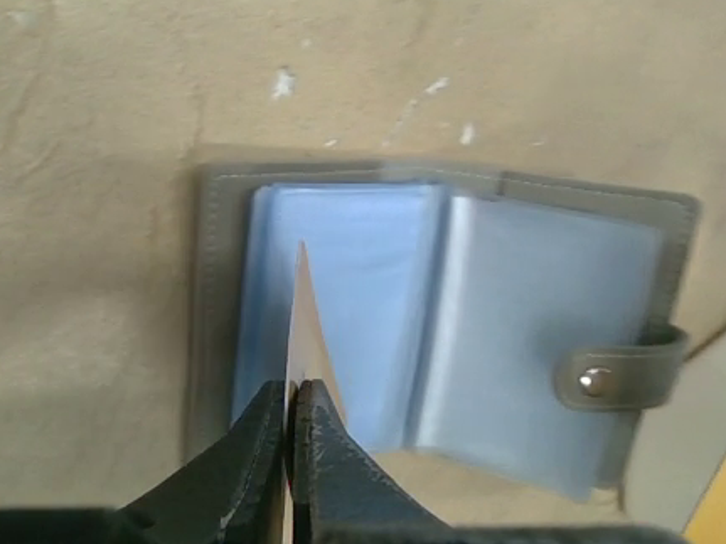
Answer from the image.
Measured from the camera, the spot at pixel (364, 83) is 18.9 centimetres away.
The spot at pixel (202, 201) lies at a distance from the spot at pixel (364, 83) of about 5.8 centimetres.
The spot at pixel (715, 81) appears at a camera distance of 29.3 centimetres.
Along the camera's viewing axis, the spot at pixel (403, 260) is 19.8 centimetres out.
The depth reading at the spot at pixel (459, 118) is 21.4 centimetres.
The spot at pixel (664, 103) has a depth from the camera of 27.7 centimetres.
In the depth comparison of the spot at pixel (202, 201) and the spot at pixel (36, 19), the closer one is the spot at pixel (36, 19).
